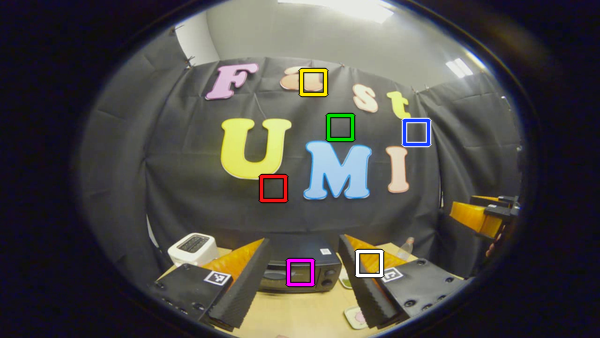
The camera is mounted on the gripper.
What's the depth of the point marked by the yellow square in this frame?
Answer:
77.5cm
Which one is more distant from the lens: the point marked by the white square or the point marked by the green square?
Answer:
the point marked by the green square
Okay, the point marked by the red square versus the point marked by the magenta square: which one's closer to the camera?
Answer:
the point marked by the magenta square
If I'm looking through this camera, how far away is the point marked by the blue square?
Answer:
84.8cm
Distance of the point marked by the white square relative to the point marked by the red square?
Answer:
64.4cm
